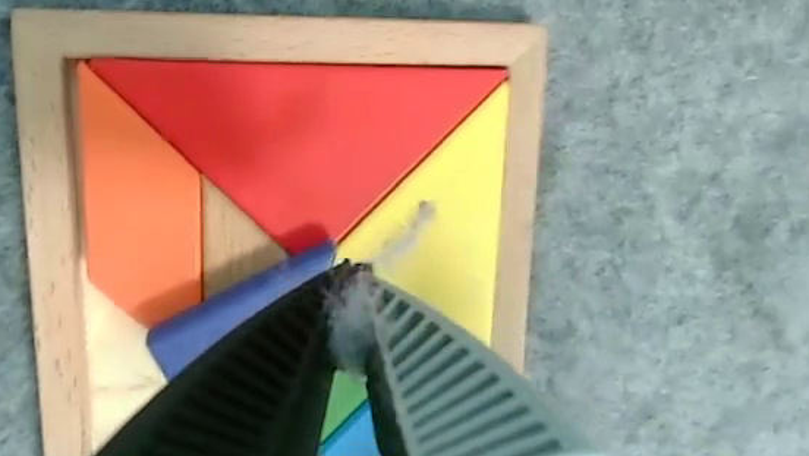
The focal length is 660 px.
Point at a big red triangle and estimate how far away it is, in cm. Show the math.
Location: (302, 142)
Edge pixels: (293, 252), (297, 65)
Apparent span = √((297 - 293)² + (252 - 65)²) = 187 px
Actual span ≈ 4.4 cm
Depth = focal length × actual span / apparent span = 660 × 4.4 / 187 = 15.5 cm
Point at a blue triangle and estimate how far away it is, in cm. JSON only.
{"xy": [351, 443], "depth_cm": 16.9}
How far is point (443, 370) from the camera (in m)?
0.098
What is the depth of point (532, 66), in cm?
16.3
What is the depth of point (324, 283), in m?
0.124
